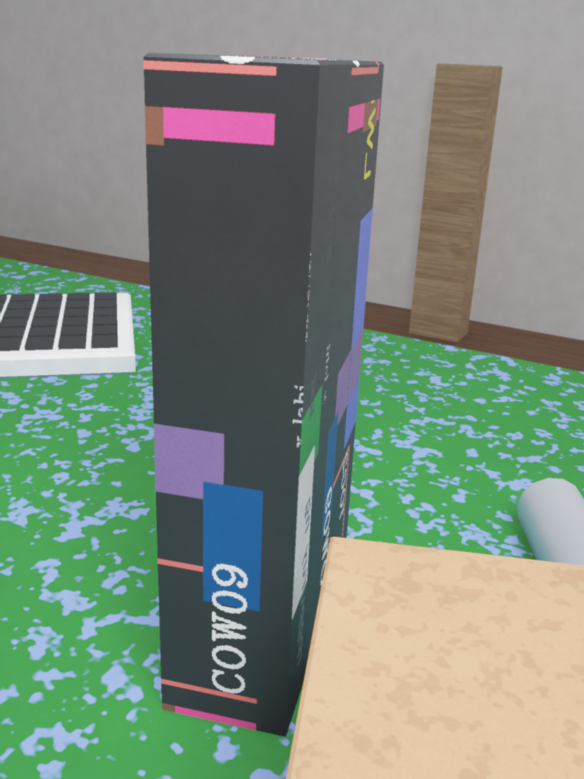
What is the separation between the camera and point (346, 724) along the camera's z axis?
131 mm

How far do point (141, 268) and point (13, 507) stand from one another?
3254 mm

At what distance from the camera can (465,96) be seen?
2460 millimetres

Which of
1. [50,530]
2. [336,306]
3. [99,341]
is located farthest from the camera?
[99,341]

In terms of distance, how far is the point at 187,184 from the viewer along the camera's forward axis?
0.177m

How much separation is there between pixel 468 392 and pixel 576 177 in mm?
2441

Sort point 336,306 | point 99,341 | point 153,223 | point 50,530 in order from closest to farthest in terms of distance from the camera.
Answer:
point 153,223
point 336,306
point 50,530
point 99,341

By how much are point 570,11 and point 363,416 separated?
2.534 meters

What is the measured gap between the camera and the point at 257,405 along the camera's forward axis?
0.632 feet

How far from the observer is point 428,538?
33.0 centimetres

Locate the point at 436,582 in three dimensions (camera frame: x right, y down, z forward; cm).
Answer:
(3.0, 4.0, 16.8)

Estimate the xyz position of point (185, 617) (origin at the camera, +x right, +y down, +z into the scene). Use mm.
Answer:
(-29, 63, 222)

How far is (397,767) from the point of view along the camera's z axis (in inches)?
4.85

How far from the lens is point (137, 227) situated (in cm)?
356.4

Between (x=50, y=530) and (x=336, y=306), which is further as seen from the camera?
(x=50, y=530)

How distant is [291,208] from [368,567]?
0.079m

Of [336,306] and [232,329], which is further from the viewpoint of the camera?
[336,306]

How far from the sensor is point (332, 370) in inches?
8.94

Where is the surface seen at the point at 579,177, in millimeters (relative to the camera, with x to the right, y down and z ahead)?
(954, -702, 2655)

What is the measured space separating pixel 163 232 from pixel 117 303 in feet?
1.305

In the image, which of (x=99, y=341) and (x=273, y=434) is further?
(x=99, y=341)

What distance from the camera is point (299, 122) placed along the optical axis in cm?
16.6

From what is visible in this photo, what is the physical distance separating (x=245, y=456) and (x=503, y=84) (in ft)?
9.098
